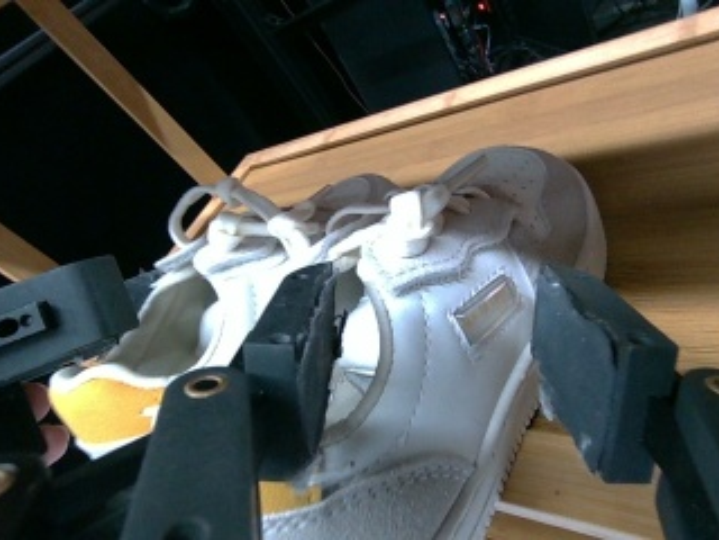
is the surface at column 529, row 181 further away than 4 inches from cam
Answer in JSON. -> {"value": true}
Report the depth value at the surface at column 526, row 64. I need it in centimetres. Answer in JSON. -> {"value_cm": 181}
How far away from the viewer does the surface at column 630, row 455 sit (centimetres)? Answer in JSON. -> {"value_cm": 7}
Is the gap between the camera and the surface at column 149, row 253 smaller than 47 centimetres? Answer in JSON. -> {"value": false}
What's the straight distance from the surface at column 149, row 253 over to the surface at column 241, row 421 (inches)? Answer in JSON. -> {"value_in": 48}
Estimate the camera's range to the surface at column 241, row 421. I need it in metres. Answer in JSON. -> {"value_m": 0.06}
